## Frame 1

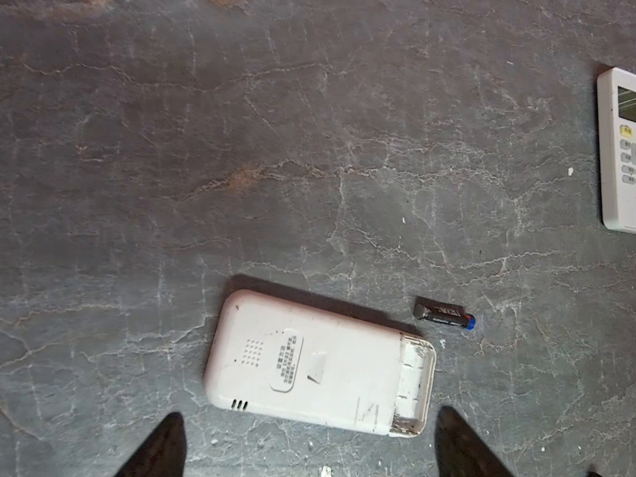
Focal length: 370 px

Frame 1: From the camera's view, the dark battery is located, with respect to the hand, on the right.
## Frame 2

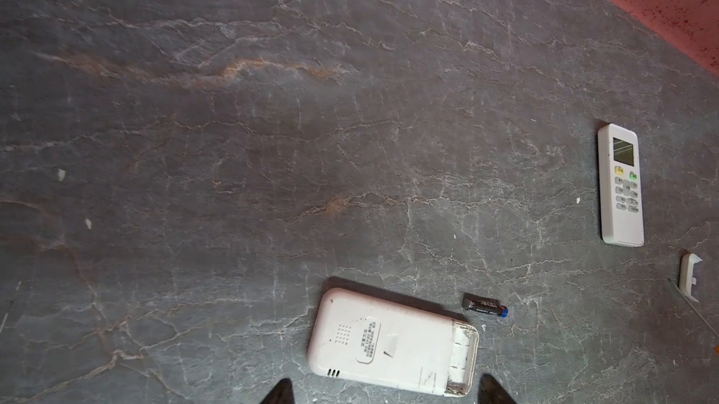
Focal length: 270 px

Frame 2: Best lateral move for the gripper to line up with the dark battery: right.
